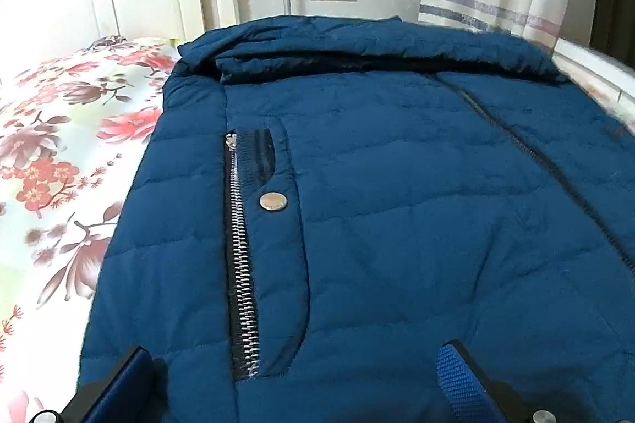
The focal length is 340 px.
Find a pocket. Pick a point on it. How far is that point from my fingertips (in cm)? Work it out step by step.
Where the fingertips would meet: pixel (293, 343), depth ≈ 13.1 cm
Pocket: pixel (267, 271), depth ≈ 14.5 cm
Forward = object depth - fingertip depth = 14.5 - 13.1 = 1.4 cm
Right of the fingertips ≈ -1.1 cm
Down from the fingertips ≈ -2.8 cm
Total distance = √(forward² + right² + down²) = √(1.4² + (-1.1)² + (-2.8)²) = 3.3 cm
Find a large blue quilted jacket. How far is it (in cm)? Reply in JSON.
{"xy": [463, 194], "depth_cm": 16.4}
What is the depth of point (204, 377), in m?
0.112
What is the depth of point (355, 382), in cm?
10.7
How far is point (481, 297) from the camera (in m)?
0.123
